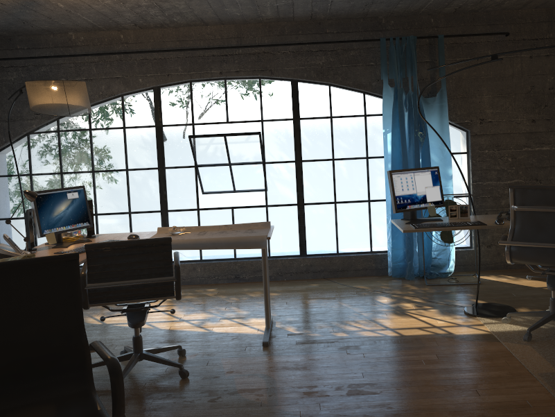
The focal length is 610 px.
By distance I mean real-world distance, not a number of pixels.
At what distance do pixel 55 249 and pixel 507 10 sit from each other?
4549mm

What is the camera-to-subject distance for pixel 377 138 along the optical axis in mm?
17569

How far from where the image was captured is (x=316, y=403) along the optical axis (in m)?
3.27

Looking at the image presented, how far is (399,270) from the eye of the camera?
586cm

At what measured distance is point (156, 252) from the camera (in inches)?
143

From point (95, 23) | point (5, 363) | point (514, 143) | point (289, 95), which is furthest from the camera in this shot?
point (289, 95)

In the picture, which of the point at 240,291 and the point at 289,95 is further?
the point at 289,95

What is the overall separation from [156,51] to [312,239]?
11.7 m

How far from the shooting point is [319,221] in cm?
1719

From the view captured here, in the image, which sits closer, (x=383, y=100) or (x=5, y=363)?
(x=5, y=363)

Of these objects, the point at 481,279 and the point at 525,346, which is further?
the point at 481,279

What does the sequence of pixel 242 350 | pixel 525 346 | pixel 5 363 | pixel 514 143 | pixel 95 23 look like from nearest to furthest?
1. pixel 5 363
2. pixel 525 346
3. pixel 242 350
4. pixel 95 23
5. pixel 514 143

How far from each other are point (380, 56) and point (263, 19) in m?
1.17

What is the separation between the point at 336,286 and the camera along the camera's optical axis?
18.8 feet

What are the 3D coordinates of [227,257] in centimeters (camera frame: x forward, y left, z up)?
(2225, 179, -173)

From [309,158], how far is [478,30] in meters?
12.7

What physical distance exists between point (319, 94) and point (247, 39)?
13.6 metres

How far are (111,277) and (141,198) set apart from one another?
17529 mm

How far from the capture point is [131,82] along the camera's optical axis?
19.4 feet

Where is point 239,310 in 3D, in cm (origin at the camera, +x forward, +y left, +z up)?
(511, 31, -84)

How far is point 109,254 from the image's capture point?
3576 millimetres

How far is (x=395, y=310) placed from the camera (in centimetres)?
484

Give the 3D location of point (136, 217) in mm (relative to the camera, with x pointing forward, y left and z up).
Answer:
(20564, 4691, -287)
